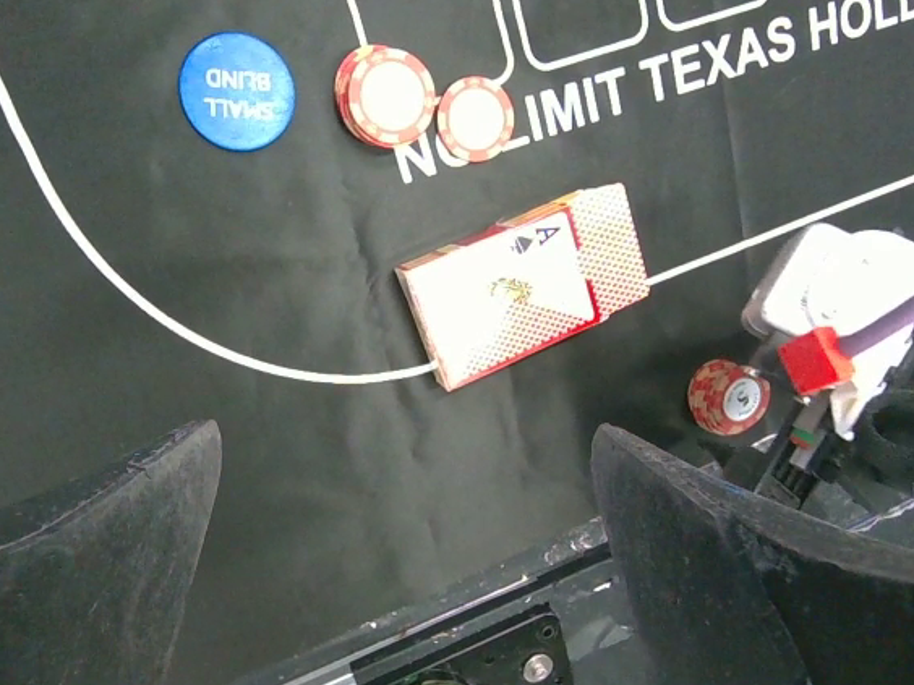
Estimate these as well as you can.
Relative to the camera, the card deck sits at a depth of 32 centimetres.
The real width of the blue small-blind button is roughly 5 centimetres.
